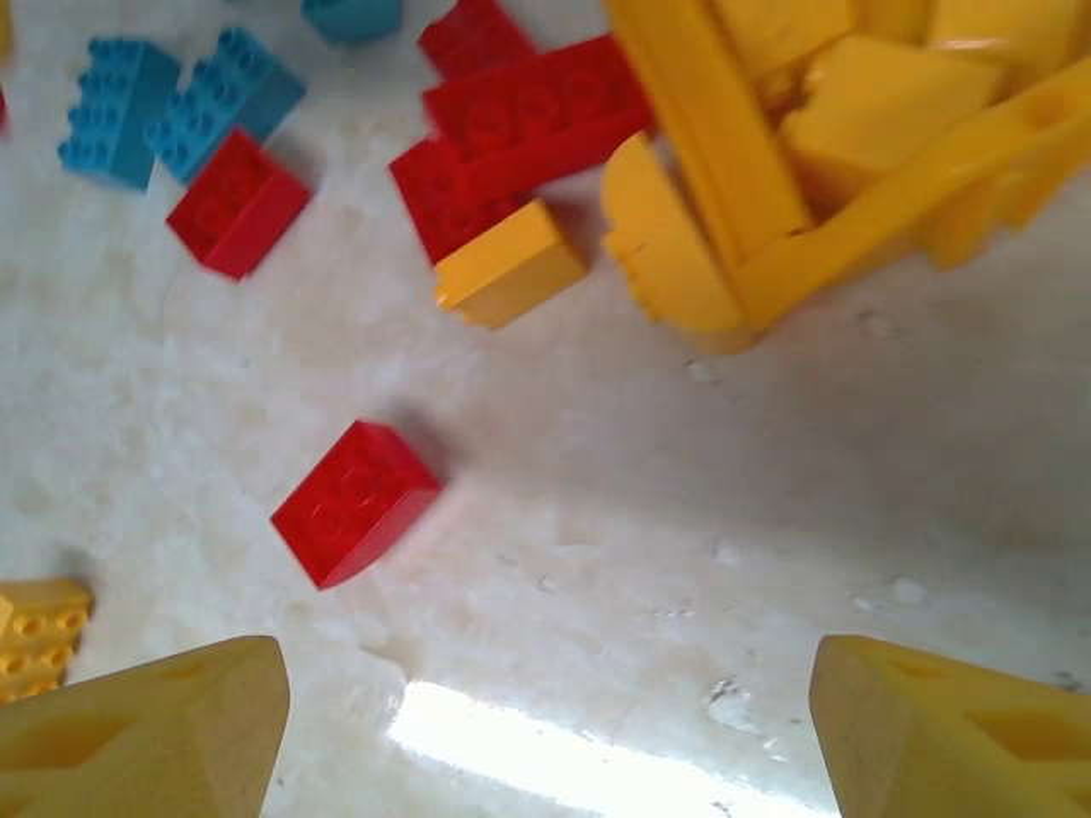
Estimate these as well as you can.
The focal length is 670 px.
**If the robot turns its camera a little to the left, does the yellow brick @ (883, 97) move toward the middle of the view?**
no

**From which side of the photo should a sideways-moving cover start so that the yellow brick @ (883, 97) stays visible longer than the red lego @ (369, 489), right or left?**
left

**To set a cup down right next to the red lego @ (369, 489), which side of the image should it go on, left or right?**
left

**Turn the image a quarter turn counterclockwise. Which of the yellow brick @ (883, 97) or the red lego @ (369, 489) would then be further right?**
the red lego

